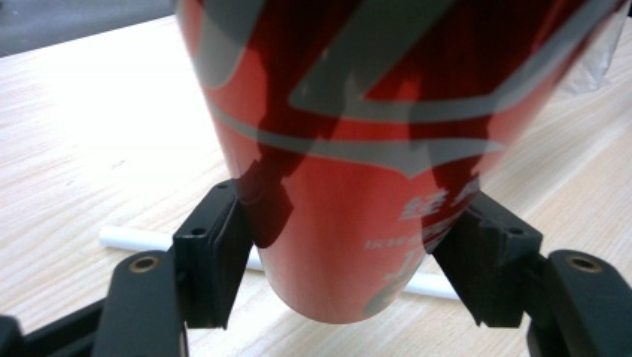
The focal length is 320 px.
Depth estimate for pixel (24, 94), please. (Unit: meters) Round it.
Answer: 0.28 meters
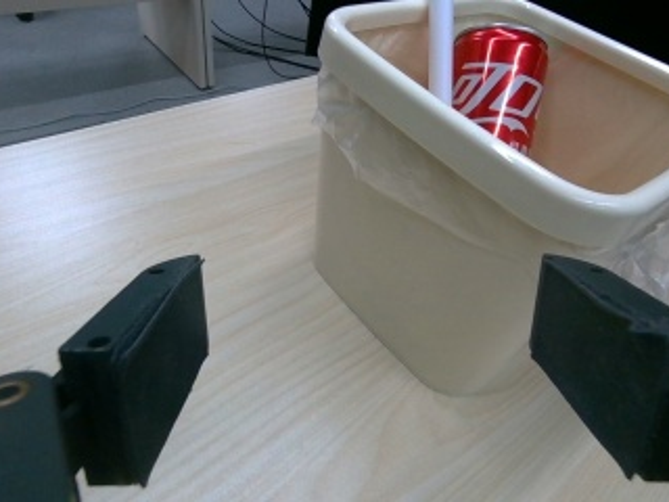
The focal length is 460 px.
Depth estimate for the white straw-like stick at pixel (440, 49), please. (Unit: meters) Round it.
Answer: 0.23 meters
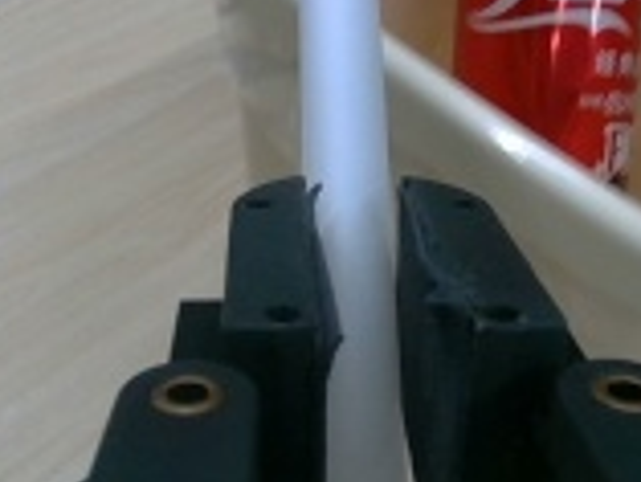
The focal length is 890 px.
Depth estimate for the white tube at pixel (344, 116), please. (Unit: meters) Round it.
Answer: 0.11 meters
